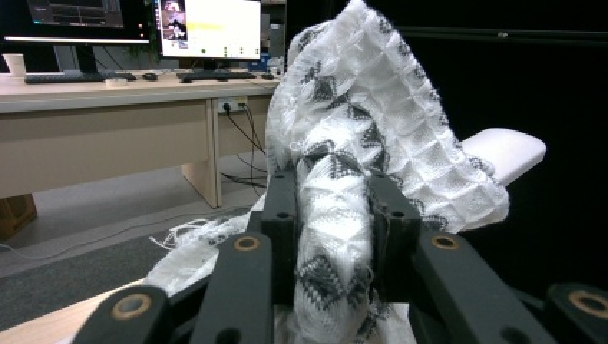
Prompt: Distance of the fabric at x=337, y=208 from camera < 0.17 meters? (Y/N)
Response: Y

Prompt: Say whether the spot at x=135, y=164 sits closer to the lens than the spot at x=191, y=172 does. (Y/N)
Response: Y

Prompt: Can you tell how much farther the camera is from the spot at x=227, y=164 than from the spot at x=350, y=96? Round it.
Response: ~2.3 meters

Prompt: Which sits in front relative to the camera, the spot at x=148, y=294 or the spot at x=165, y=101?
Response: The spot at x=148, y=294

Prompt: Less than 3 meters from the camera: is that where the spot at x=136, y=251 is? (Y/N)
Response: Y

